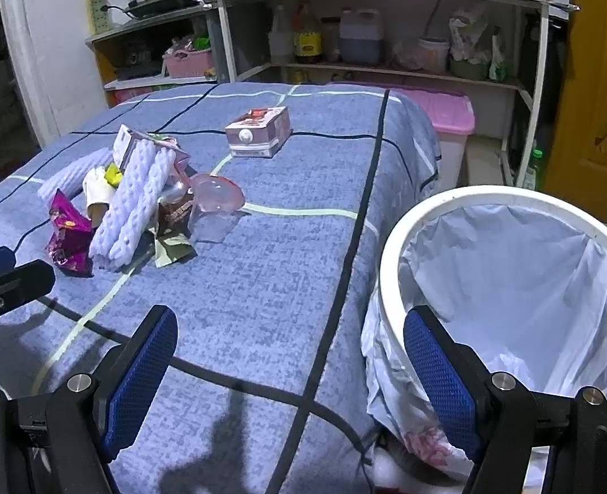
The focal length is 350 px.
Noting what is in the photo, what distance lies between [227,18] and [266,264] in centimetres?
107.3

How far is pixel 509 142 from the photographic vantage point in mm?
1185

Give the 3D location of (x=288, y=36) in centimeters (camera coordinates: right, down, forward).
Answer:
(-5.0, -81.6, 117.6)

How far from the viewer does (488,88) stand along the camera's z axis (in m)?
1.13

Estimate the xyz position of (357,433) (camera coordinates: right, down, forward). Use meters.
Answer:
(0.036, 0.122, 0.203)

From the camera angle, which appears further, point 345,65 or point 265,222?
point 345,65

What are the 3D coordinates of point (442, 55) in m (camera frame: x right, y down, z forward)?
(0.501, -0.664, 1.021)

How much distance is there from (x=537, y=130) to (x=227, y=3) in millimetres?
1133

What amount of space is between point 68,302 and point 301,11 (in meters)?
1.28

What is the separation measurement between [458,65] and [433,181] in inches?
30.51

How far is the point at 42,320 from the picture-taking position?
20.5cm

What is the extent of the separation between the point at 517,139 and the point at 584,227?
106.0 centimetres

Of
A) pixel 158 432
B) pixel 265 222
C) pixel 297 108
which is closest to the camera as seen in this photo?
pixel 158 432

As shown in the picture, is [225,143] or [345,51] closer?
[225,143]

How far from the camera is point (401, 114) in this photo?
1.514 ft

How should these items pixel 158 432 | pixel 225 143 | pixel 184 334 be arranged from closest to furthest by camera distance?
pixel 158 432 < pixel 184 334 < pixel 225 143

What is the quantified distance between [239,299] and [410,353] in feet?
0.44

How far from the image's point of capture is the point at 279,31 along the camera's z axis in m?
1.16

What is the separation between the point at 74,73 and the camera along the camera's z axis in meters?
1.13

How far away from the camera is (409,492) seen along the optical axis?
1.009 ft

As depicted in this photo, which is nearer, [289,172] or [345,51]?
[289,172]

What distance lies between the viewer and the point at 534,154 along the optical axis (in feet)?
2.93

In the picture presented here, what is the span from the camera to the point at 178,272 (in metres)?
0.24
